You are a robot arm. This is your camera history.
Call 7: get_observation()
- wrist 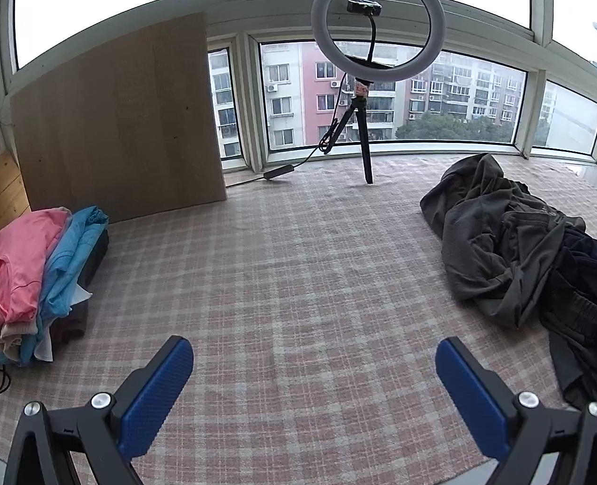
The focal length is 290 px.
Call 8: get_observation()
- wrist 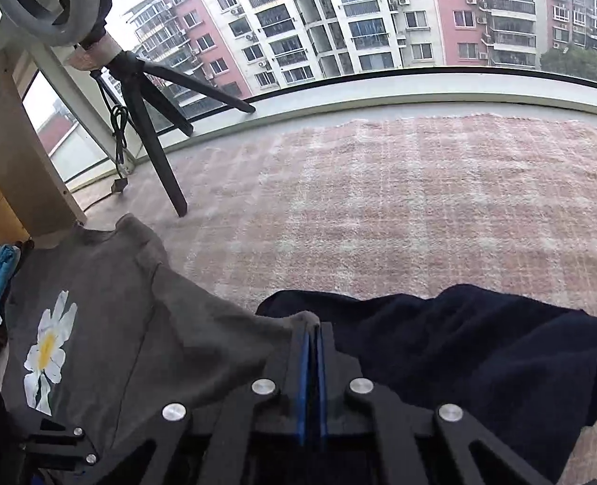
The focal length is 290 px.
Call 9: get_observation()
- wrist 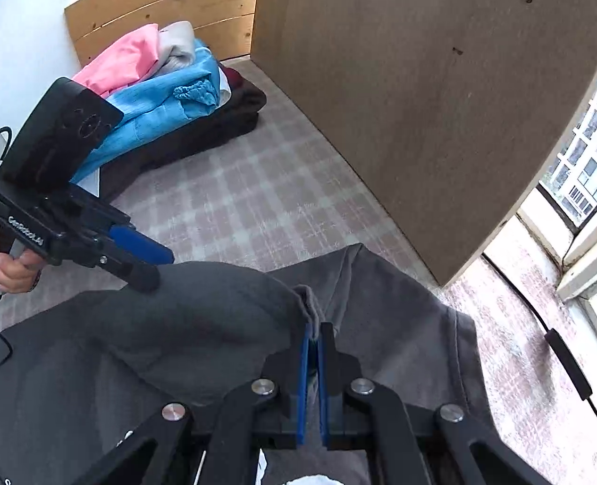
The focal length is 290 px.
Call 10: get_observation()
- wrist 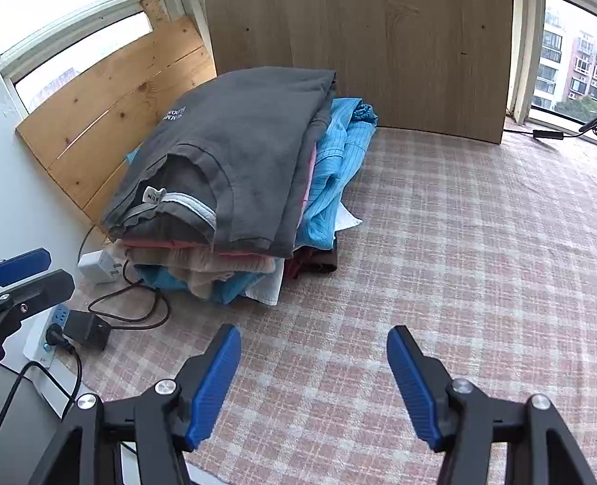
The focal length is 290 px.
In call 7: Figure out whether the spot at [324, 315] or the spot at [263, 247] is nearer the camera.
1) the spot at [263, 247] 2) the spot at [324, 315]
2
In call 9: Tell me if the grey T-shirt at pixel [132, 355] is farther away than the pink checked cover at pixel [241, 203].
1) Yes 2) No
2
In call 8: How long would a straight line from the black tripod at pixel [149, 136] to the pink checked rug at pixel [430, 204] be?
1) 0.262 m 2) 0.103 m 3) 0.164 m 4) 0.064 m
1
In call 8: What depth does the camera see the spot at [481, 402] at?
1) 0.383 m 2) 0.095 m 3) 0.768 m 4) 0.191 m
2
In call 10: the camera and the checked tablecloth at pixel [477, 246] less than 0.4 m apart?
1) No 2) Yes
2
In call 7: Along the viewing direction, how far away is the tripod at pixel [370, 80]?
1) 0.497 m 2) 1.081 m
1
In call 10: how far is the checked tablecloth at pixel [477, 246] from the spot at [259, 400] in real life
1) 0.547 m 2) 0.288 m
2
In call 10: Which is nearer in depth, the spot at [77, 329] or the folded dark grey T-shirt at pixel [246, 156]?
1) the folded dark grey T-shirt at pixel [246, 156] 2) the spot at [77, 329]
1
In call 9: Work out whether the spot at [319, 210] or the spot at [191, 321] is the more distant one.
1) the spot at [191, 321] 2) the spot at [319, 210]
2
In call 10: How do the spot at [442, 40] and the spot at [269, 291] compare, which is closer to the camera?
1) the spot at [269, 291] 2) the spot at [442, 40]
1
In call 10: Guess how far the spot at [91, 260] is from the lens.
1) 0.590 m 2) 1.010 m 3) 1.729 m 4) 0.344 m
4
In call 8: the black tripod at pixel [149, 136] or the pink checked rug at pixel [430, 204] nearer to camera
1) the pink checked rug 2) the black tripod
1
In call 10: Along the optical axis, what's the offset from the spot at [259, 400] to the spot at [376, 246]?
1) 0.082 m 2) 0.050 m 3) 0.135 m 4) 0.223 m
1
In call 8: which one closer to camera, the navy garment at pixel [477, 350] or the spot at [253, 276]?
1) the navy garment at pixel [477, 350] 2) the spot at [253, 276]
1
